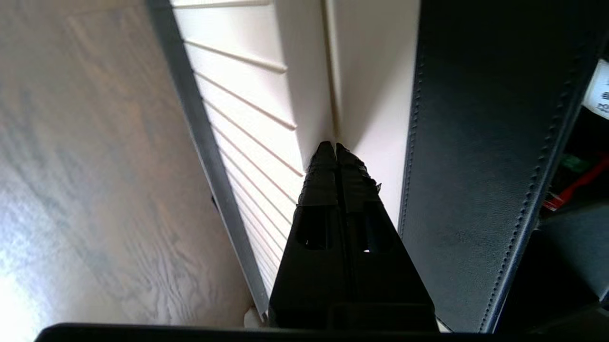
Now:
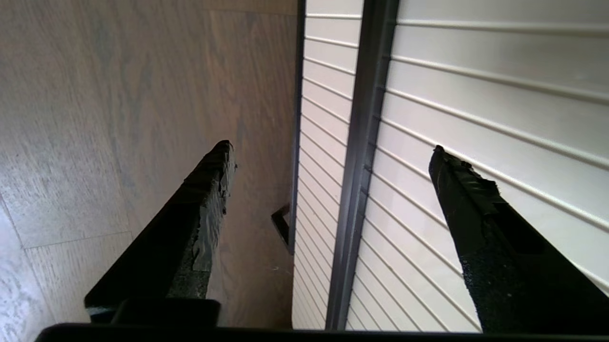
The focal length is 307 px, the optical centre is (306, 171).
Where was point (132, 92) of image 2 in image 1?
[17, 117]
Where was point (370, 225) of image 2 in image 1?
[236, 192]
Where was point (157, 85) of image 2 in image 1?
[42, 105]
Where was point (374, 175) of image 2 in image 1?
[218, 147]
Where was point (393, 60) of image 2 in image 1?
[183, 40]
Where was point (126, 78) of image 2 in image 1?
[5, 105]
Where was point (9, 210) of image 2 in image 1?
out of view
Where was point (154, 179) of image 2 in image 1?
[78, 194]
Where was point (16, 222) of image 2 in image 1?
out of view
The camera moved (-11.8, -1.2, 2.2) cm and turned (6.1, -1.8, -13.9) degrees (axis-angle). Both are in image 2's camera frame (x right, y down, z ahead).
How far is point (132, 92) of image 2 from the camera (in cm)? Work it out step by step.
Match in image 1: (17, 117)
Lens distortion: small
With the camera's turn undone = (17, 117) rotated by (-6.1, 1.8, 13.9) degrees = (57, 88)
Parallax in x = 57 - 132 = -75 px
Pixels from centre = 57 - 306 = -249 px
Depth = (focal length · move right - pixels from centre · move ahead) / parallax = (307 · (-11.8) - (-249) · 2.2) / (-75) = (-3622.6 - (-547.8)) / (-75) = -3074.8 / (-75) = 41.0 cm
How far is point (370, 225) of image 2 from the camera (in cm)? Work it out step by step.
Match in image 1: (236, 192)
Lens distortion: small
With the camera's turn undone = (236, 192) rotated by (-6.1, 1.8, 13.9) degrees = (238, 208)
Parallax in x = 238 - 370 = -132 px
Pixels from centre = 238 - 306 = -68 px
Depth = (focal length · move right - pixels from centre · move ahead) / parallax = (307 · (-11.8) - (-68) · 2.2) / (-132) = (-3622.6 - (-149.6)) / (-132) = -3473 / (-132) = 26.3 cm
